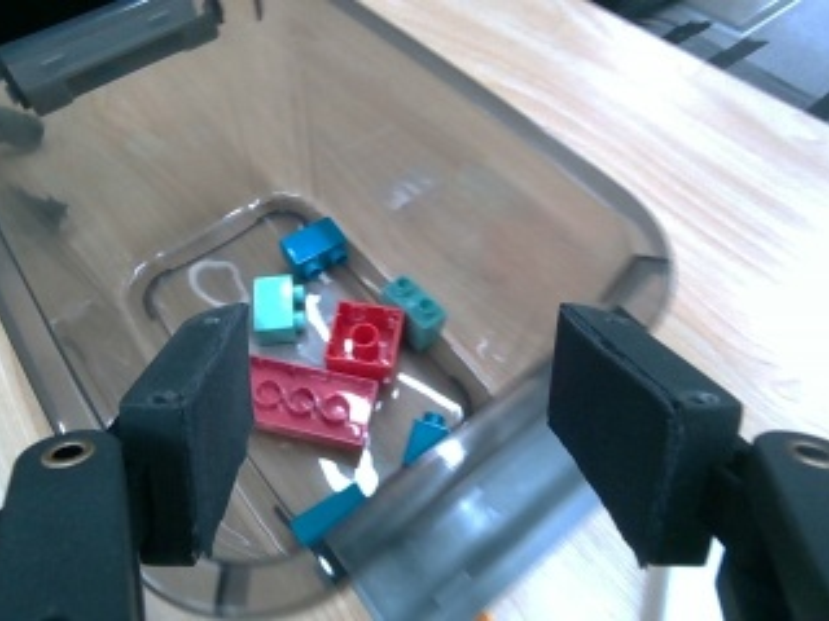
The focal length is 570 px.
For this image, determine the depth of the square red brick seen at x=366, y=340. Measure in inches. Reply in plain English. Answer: The range from the camera to the square red brick seen at x=366, y=340 is 10.6 inches.
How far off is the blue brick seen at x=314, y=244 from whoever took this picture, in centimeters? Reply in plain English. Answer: From where the picture was taken, the blue brick seen at x=314, y=244 is about 29.7 centimeters away.
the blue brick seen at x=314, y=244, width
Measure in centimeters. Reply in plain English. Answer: The width across the blue brick seen at x=314, y=244 works out to 3.2 centimeters.
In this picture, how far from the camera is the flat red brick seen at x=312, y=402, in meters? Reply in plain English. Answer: The flat red brick seen at x=312, y=402 lies at roughly 0.256 meters from the camera.
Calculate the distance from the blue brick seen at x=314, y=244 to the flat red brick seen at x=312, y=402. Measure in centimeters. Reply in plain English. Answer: Going straight from the blue brick seen at x=314, y=244 to the flat red brick seen at x=312, y=402 covers 8.7 centimeters.
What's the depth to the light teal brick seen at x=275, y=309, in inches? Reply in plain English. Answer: The light teal brick seen at x=275, y=309 lies at roughly 10.9 inches from the camera.
